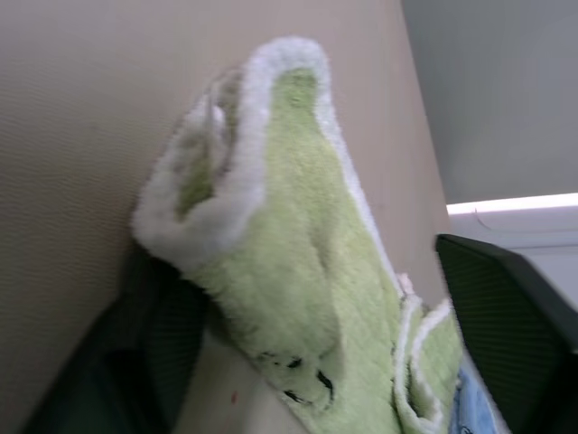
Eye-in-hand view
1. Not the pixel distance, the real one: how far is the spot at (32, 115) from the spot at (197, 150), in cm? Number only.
3.0
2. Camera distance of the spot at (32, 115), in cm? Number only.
6.4
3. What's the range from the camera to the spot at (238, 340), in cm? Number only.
8.7
